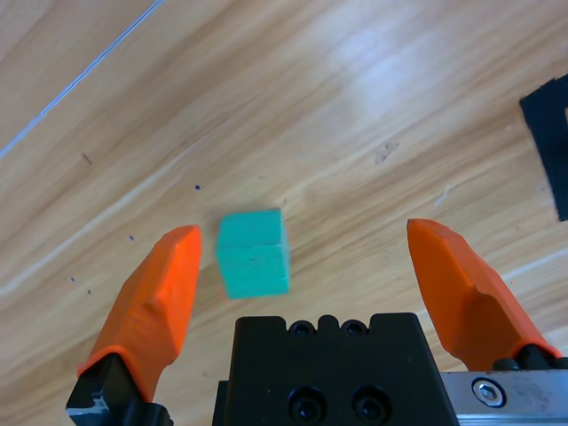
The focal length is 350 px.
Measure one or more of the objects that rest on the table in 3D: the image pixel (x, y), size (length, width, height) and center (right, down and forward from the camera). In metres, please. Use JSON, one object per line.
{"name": "teal cube", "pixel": [252, 248], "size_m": [0.042, 0.041, 0.041], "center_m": [-0.017, 0.024, 0.231]}

